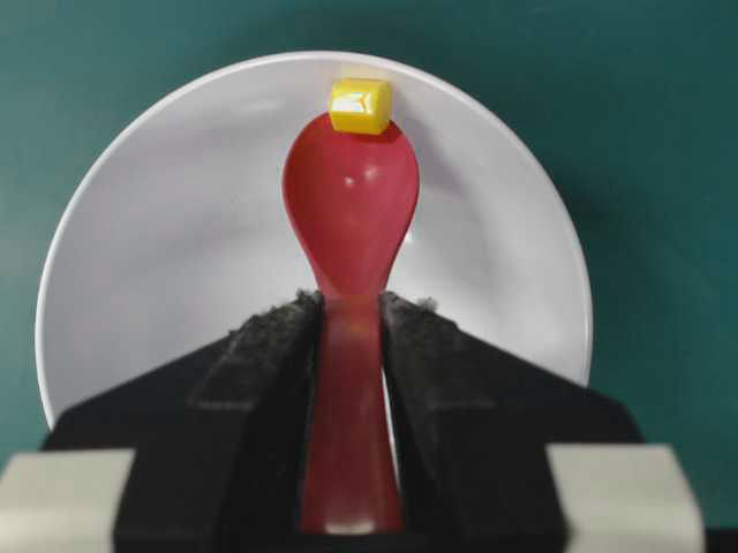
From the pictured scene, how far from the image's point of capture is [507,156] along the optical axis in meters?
0.222

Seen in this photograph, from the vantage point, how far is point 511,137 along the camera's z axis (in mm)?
219

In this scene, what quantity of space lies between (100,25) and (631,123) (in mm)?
212

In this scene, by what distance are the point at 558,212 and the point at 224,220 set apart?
0.115m

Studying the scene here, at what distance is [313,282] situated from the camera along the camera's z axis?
26.7 centimetres

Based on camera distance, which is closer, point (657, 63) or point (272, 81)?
point (272, 81)

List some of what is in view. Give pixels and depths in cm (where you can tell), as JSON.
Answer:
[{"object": "bowl", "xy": [174, 230], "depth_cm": 25.0}, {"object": "yellow block", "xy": [360, 104]}]

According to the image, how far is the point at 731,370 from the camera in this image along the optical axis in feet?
0.860

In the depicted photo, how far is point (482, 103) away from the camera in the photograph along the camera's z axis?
285mm

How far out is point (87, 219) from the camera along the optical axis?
22.5 centimetres

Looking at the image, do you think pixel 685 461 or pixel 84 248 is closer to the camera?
pixel 84 248

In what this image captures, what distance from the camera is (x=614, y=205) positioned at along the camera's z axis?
0.900ft

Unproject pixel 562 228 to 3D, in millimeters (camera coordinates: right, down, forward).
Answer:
(55, -16, 210)

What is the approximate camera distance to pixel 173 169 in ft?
0.784

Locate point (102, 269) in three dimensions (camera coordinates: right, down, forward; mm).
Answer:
(-82, -6, 233)

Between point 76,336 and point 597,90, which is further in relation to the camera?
point 597,90

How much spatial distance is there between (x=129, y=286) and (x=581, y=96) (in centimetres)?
17.7

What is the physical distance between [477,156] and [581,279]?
5.3 centimetres
